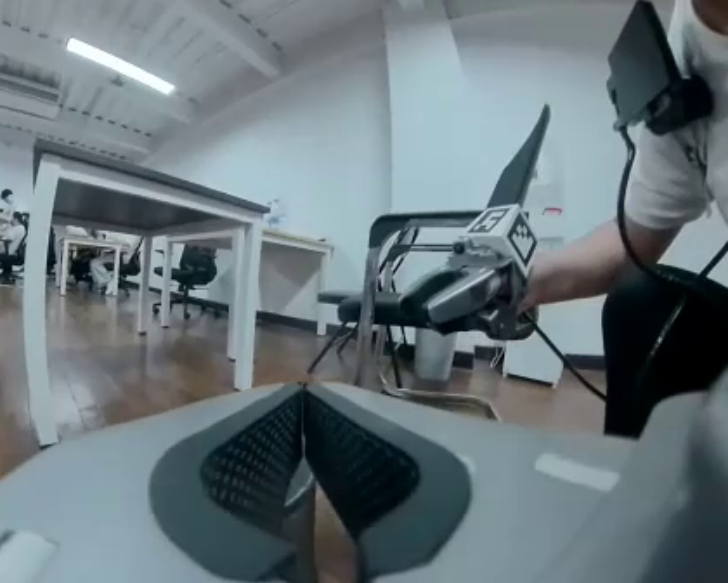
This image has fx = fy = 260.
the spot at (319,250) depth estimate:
191.2 centimeters
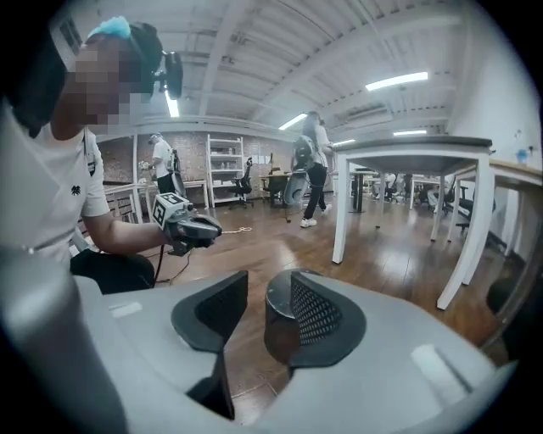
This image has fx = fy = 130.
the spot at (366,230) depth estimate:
129.2 centimeters
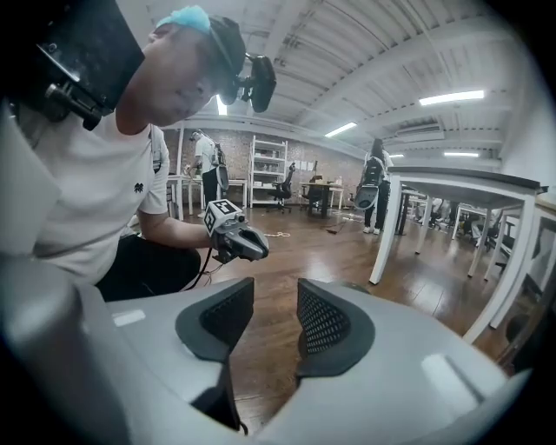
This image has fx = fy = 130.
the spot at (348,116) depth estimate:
314.6 centimeters
